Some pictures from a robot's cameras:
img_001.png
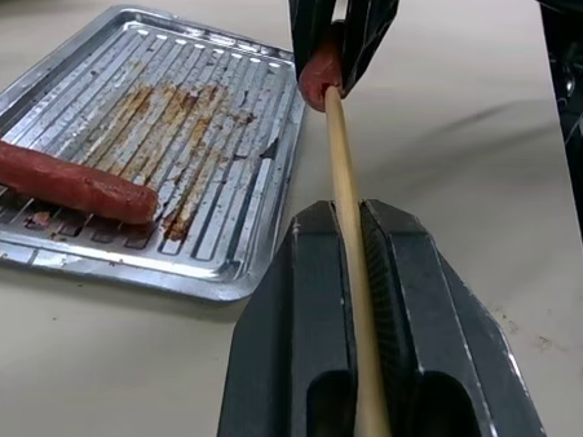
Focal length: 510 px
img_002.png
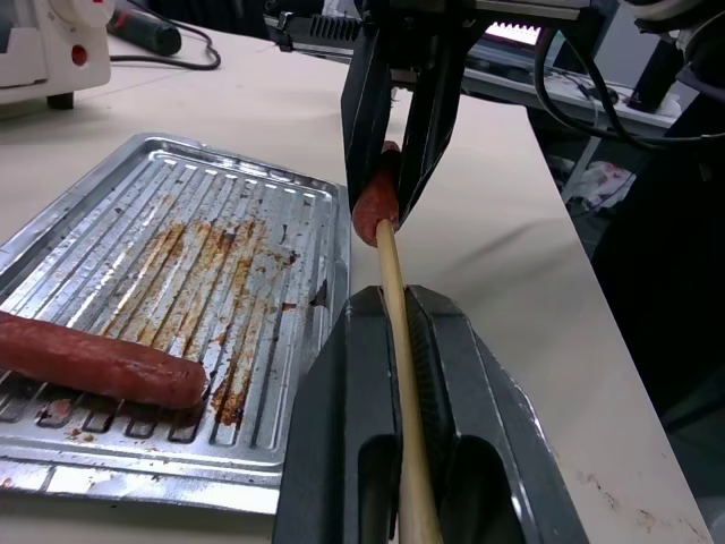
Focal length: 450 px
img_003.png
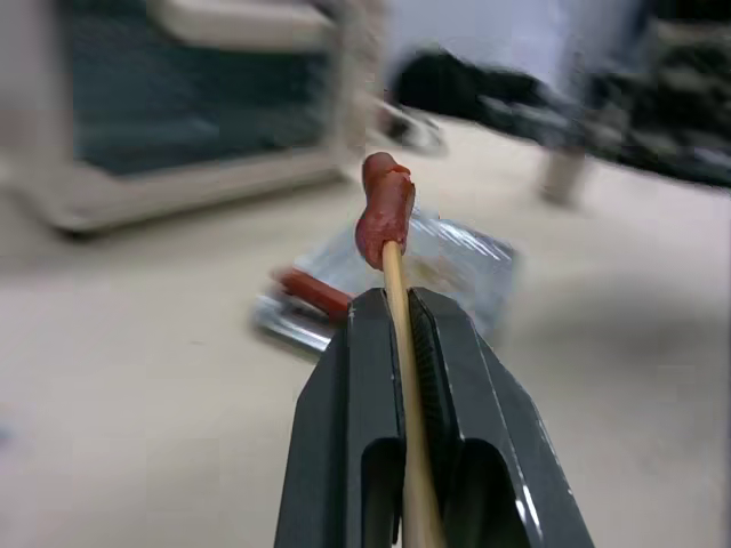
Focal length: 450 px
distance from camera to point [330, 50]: 15.9 inches
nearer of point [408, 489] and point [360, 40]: Point [408, 489]
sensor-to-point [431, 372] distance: 2.8 inches
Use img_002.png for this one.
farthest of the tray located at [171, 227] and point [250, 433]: The tray located at [171, 227]
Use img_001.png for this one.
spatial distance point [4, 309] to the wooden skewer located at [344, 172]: 4.8 inches
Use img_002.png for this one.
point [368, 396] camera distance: 2.5 inches
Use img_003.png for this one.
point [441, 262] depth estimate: 14.7 inches
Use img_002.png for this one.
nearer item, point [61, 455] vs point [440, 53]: Point [61, 455]
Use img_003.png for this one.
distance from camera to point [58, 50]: 10.6 inches
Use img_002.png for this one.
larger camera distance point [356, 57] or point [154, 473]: Point [356, 57]
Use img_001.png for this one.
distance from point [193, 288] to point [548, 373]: 5.2 inches
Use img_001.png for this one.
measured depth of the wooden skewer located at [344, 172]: 4.8 inches
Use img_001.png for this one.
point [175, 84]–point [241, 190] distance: 4.0 inches
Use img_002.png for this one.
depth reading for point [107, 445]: 5.1 inches
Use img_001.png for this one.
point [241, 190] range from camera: 8.9 inches
